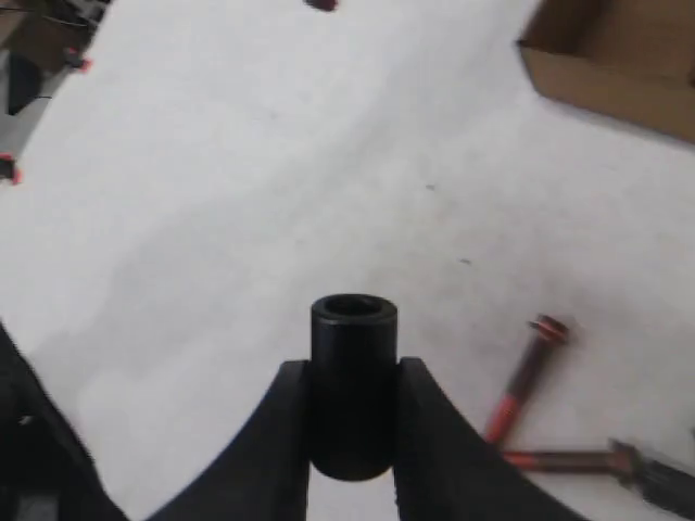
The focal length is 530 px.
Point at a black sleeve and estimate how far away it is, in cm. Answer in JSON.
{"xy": [354, 402], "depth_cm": 10.4}
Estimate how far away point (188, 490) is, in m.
0.073
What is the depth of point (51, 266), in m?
0.522
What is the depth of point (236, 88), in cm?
47.9
